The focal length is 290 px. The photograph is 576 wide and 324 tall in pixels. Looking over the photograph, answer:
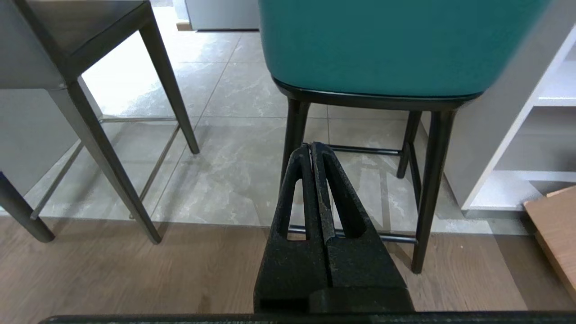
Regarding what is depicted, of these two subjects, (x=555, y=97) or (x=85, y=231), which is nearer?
(x=555, y=97)

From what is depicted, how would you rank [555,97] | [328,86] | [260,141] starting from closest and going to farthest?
[328,86]
[555,97]
[260,141]

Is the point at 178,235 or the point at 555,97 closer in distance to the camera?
the point at 555,97

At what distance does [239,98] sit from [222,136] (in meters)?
0.311

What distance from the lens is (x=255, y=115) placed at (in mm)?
1345

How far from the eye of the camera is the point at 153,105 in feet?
4.715

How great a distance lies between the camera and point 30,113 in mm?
1046

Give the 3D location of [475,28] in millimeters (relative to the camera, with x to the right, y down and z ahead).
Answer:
(219, -159, 339)

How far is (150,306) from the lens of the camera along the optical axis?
29.33 inches

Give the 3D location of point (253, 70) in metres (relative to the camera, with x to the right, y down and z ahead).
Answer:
(-0.205, -0.533, 1.672)

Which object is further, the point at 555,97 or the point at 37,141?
the point at 37,141

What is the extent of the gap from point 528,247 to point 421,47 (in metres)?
0.802

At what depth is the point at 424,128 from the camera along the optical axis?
123.3 cm

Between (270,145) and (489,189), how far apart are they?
29.88 inches

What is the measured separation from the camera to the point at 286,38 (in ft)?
1.289

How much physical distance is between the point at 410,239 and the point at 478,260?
0.261m

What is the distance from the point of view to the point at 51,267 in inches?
32.73

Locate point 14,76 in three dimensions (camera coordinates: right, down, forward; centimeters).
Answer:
(-47.6, -15.1, 50.3)

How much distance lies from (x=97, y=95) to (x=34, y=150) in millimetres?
564

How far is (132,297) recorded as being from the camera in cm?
76.1

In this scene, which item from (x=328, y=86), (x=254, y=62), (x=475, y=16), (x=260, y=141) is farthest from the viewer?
(x=254, y=62)

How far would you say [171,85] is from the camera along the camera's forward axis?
36.79 inches

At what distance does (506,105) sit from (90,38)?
879 millimetres
